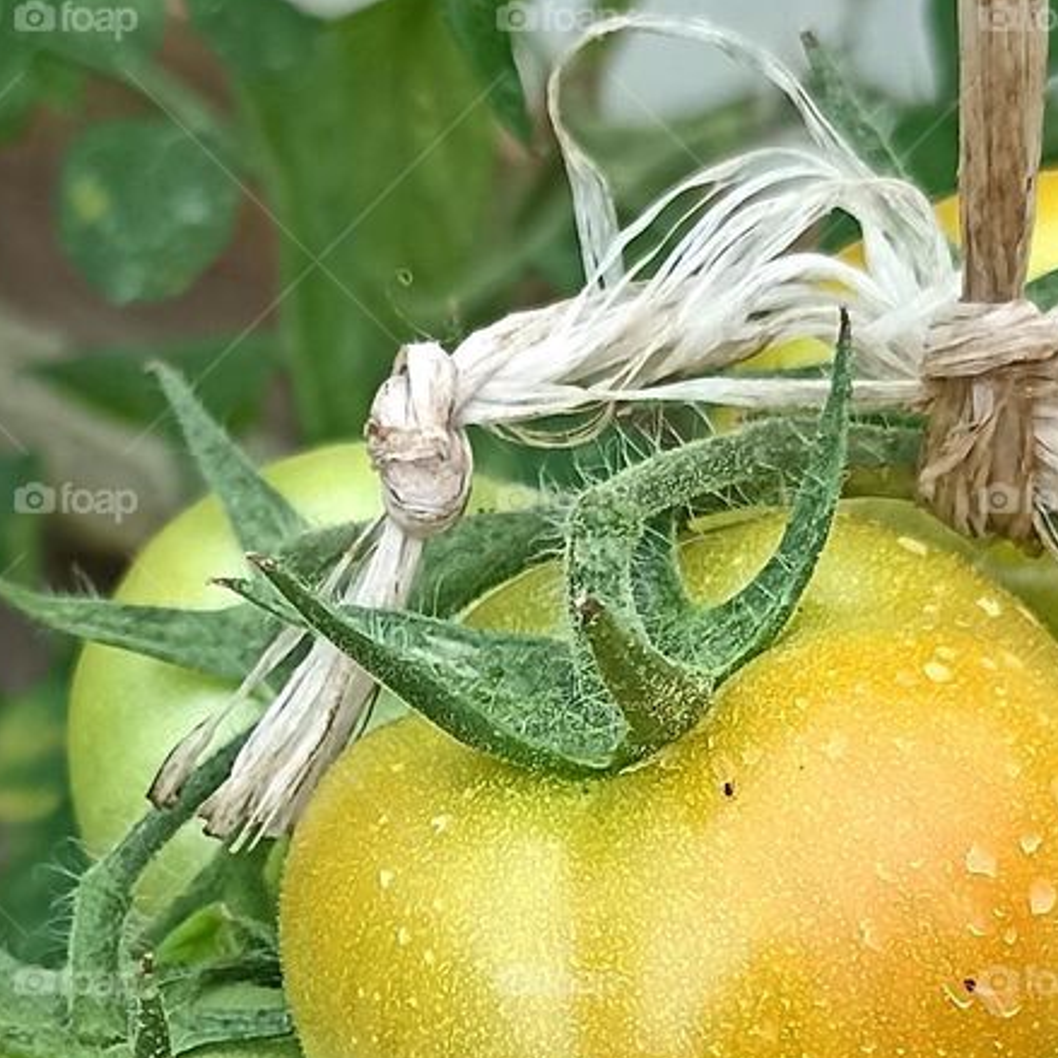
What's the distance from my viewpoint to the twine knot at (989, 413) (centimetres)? 28.6 cm
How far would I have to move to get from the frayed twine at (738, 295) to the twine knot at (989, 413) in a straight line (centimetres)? 2.2 cm
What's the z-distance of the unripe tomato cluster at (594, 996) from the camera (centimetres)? 26.6 cm
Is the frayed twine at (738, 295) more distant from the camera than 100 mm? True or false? true
